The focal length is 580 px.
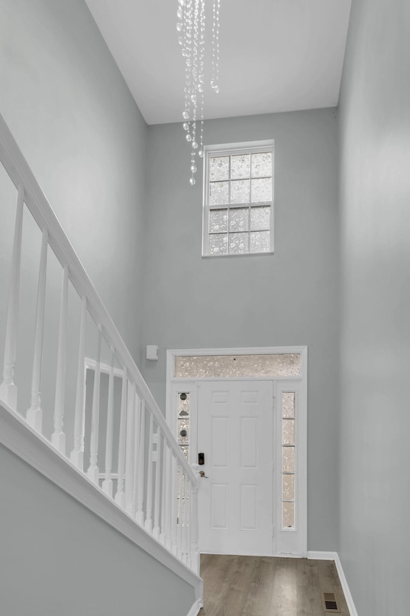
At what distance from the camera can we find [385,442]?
2.82 metres

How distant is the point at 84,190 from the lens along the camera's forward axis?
202 inches

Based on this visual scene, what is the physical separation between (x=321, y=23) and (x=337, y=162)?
155 cm

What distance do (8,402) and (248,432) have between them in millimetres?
4861

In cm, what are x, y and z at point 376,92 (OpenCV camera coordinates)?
(98, -123, 332)

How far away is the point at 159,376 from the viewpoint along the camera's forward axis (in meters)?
6.75

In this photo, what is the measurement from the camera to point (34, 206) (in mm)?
2049

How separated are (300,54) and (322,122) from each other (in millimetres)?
1080

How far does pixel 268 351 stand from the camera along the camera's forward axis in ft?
21.3

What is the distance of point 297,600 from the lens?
4699 mm

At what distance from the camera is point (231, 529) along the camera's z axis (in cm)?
629

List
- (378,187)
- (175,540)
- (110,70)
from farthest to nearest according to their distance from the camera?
1. (110,70)
2. (175,540)
3. (378,187)

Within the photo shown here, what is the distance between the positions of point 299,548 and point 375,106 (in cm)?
459

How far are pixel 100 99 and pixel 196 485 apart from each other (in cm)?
368

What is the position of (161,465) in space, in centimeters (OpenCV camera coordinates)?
(-49, 177, 654)

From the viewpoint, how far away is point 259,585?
16.6 feet

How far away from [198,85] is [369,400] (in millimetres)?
4183

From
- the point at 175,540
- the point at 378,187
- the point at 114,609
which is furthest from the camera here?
the point at 175,540

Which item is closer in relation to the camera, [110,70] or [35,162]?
[35,162]

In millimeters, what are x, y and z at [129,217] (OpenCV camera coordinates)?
(-840, -996, 6441)

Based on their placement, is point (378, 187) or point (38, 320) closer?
point (38, 320)

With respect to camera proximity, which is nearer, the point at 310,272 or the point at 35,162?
the point at 35,162

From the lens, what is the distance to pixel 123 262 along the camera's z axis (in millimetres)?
6164
